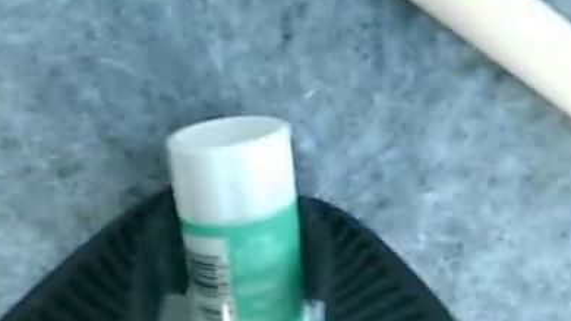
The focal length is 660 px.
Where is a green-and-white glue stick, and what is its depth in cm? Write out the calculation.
Location: (239, 266)
Opposite edges: (189, 290), (304, 273)
Apparent size = √((304 − 189)² + (290 − 273)²) = 116 px
Physical size ≈ 1.9 cm
Distance from the camera = focal length × physical size / apparent size = 660 × 1.9 / 116 = 10.8 cm
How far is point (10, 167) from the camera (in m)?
0.115
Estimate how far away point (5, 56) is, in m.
0.111
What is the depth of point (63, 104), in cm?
11.3
